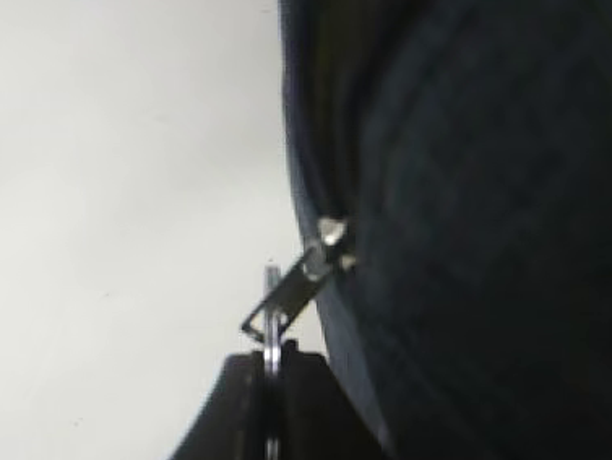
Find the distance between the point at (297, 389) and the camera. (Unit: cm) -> ~10.3 cm
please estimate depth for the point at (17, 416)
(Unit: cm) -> ~18.7 cm
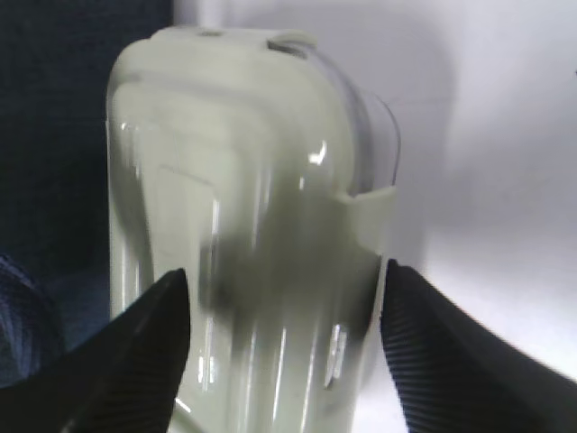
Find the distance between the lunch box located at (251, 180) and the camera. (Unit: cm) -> ~10.4 cm
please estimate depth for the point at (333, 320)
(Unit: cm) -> ~11.0 cm
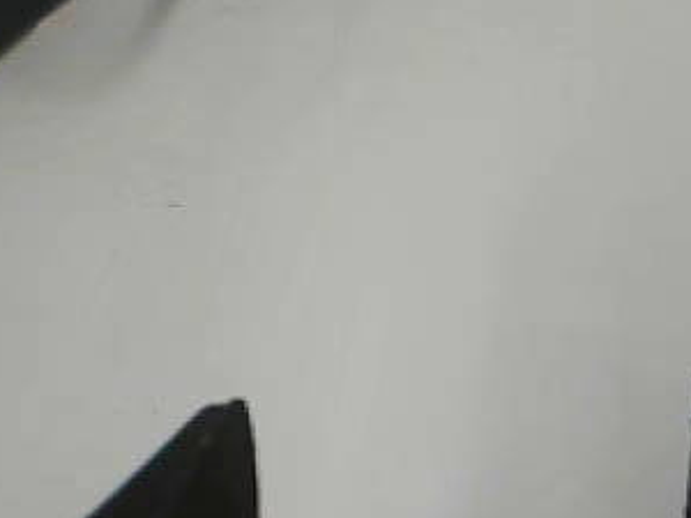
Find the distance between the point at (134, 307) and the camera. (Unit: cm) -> ~40.1 cm
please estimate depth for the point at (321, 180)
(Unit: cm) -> ~42.3 cm
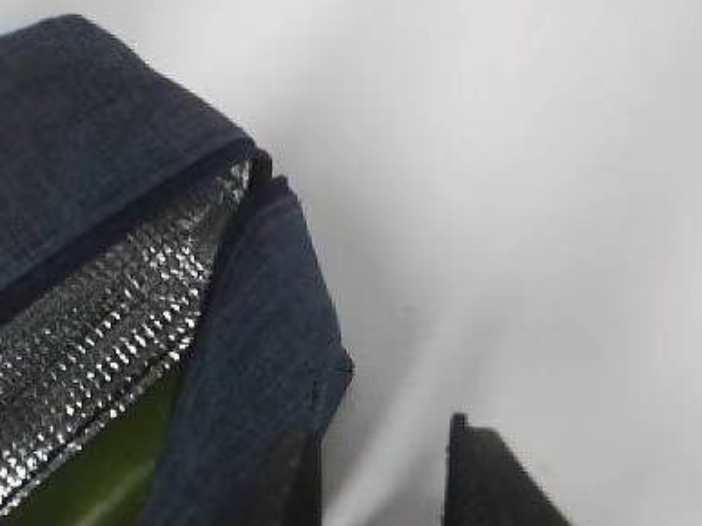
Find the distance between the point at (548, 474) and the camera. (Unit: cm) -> ~35.6 cm
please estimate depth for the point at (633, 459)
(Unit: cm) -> ~35.5 cm
